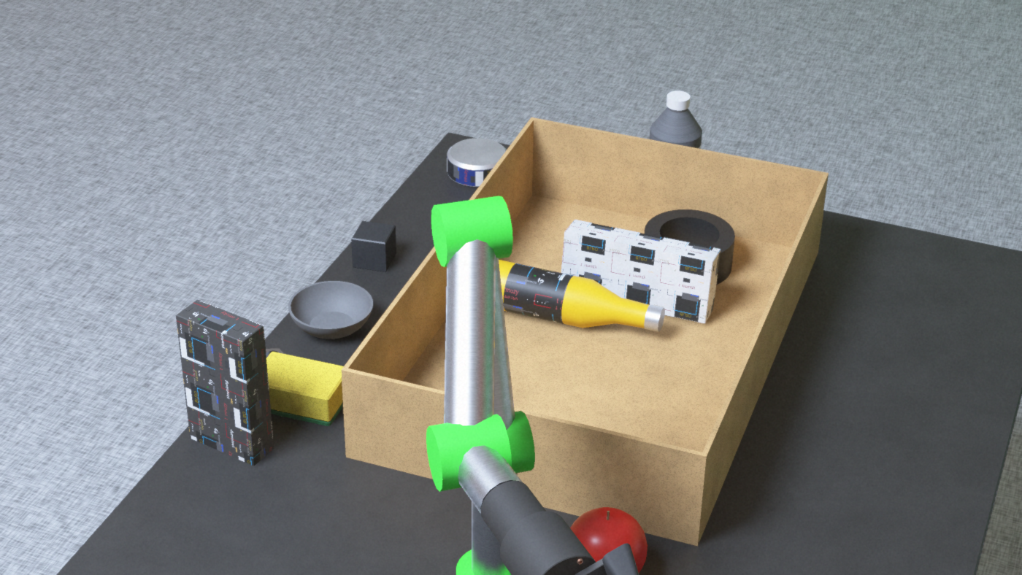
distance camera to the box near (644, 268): 2.12 m
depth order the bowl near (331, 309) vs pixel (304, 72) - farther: pixel (304, 72)
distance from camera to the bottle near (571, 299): 2.09 m
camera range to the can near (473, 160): 2.39 m
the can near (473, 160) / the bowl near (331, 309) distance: 0.36 m
